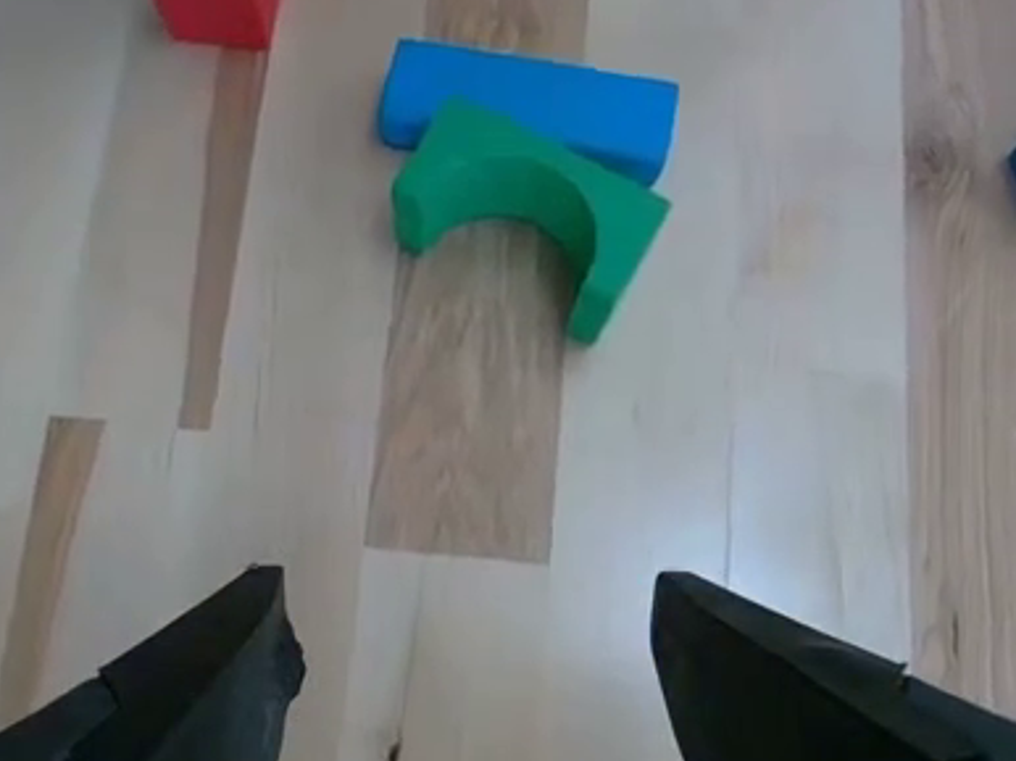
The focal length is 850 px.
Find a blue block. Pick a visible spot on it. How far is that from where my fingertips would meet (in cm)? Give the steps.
Where the fingertips would meet: at (486, 599), depth ≈ 10.9 cm
Blue block: at (604, 111), depth ≈ 22.0 cm
Forward = object depth - fingertip depth = 22.0 - 10.9 = 11.1 cm
Right of the fingertips ≈ 4.1 cm
Down from the fingertips ≈ -10.7 cm
Straight-line distance = √(forward² + right² + down²) = √(11.1² + 4.1² + (-10.7)²) = 16.0 cm
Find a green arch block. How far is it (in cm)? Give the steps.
Pixel: (485, 172)
Edge pixels: (410, 158), (633, 277)
Size in pixels = √((633 - 410)² + (277 - 158)²) = 253 px
Actual size ≈ 6.0 cm
Depth = focal length × actual size / size in pixels = 850 × 6.0 / 253 = 20.2 cm
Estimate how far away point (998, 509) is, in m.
0.21
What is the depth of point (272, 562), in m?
0.21
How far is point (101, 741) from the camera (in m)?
0.06
